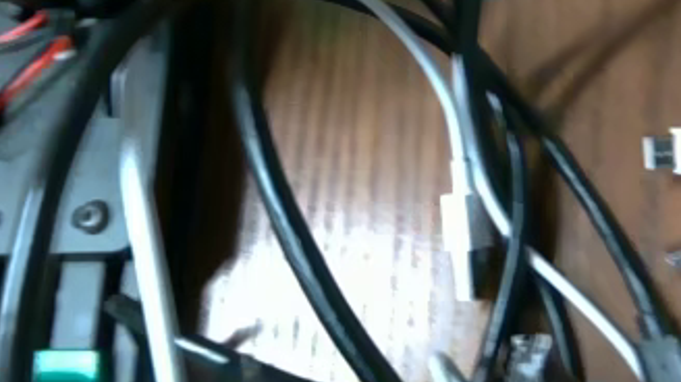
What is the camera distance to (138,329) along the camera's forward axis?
17.2 cm

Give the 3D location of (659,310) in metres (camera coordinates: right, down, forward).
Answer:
(0.072, 0.027, 0.149)

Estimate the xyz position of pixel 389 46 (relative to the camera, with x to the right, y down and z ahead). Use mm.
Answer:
(15, -43, 197)

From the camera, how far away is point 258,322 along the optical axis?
0.187 m

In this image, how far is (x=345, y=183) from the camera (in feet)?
0.623

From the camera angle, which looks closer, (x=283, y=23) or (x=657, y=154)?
(x=657, y=154)

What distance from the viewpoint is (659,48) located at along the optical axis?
0.171 m

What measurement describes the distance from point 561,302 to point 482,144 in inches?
1.67

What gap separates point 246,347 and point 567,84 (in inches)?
4.42

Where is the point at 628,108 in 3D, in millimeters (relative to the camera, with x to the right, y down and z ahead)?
(74, -21, 169)

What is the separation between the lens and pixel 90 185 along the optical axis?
18.1 centimetres

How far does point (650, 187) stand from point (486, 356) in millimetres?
58

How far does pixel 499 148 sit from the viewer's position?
168mm

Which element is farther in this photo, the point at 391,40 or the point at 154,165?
the point at 391,40

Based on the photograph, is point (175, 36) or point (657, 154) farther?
point (175, 36)

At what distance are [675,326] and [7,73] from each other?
0.188 metres

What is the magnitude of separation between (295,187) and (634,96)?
0.311 ft

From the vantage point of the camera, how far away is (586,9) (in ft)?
0.591

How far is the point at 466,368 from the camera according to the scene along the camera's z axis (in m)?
0.165

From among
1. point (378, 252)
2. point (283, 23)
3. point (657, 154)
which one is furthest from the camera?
point (283, 23)

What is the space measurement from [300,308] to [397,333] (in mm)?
28

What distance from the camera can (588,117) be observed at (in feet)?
0.565

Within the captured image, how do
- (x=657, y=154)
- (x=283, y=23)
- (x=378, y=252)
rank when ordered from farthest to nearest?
(x=283, y=23), (x=378, y=252), (x=657, y=154)
